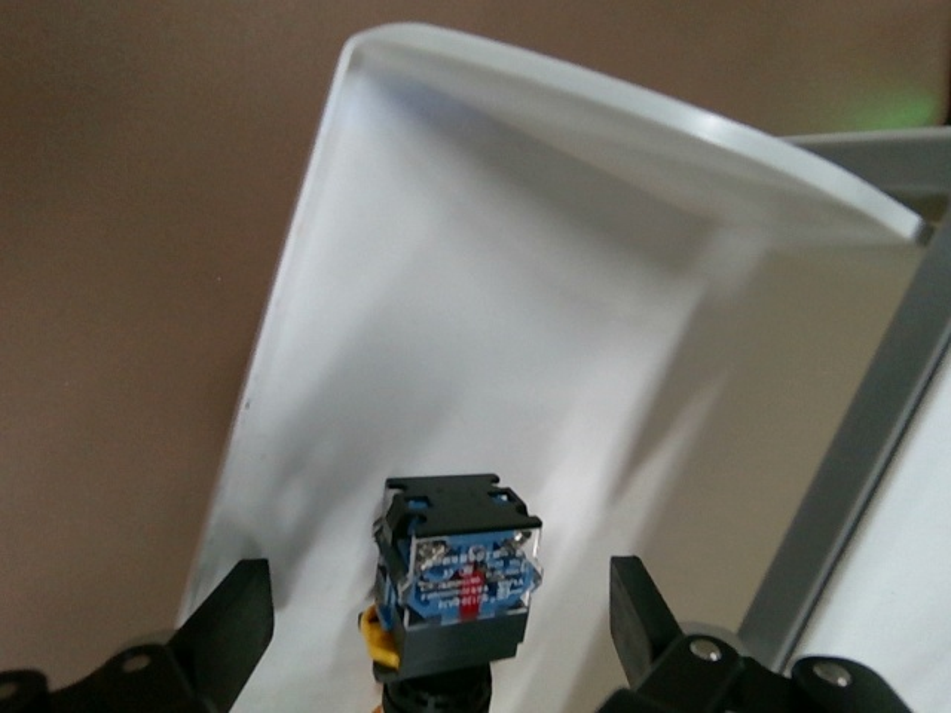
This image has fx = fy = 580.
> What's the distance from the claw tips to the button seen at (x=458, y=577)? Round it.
Close to 3 cm.
